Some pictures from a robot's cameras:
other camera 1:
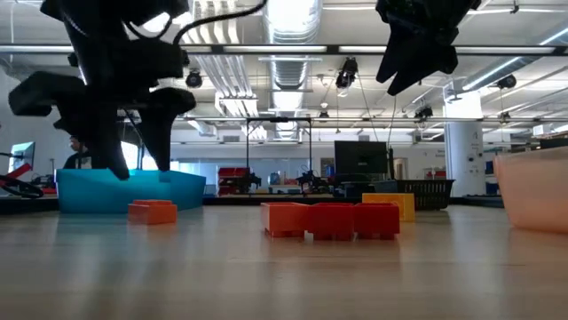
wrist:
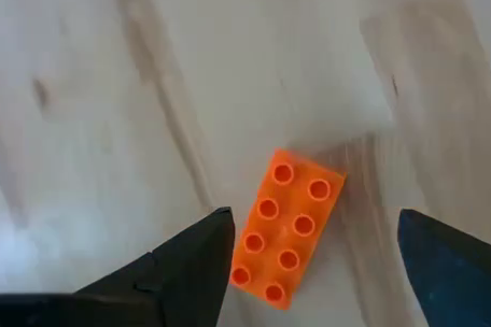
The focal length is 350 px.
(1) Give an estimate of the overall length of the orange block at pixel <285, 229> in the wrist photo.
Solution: 6.2 cm
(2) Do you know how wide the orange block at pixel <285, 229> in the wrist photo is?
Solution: 3.1 cm
